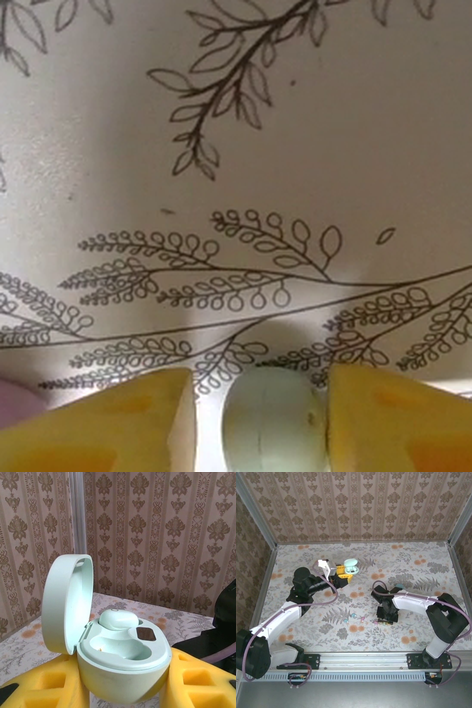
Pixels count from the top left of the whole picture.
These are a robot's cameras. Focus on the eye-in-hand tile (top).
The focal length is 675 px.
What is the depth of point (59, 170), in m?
0.082
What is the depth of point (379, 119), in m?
0.076
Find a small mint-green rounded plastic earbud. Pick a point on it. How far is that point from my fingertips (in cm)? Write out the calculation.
Where the fingertips would meet: at (261, 396), depth ~ 9.3 cm
Small mint-green rounded plastic earbud: at (276, 435), depth ~ 8.9 cm
Ahead = object depth - fingertip depth = 8.9 - 9.3 = -0.4 cm
Right of the fingertips ~ 0.2 cm
Down from the fingertips ~ 0.3 cm
Total distance = sqrt(ahead**2 + right**2 + down**2) = sqrt((-0.4)**2 + 0.2**2 + 0.3**2) = 0.5 cm
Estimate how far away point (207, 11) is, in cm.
7.1
